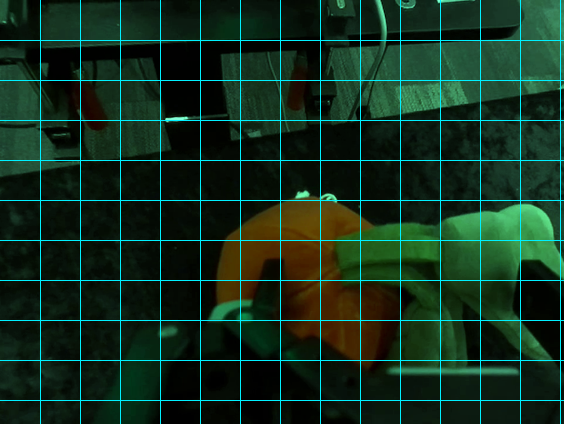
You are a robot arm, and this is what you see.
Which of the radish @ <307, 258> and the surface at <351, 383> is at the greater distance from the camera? radish @ <307, 258>
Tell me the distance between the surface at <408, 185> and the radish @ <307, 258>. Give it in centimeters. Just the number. 11.8
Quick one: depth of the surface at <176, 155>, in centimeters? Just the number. 25.2
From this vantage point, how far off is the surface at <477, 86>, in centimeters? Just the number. 159.3
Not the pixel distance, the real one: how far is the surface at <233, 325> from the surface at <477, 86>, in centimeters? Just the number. 174.0
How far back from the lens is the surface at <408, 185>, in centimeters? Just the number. 25.5
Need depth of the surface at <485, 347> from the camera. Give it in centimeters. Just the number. 21.6
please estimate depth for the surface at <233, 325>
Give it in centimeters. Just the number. 11.3
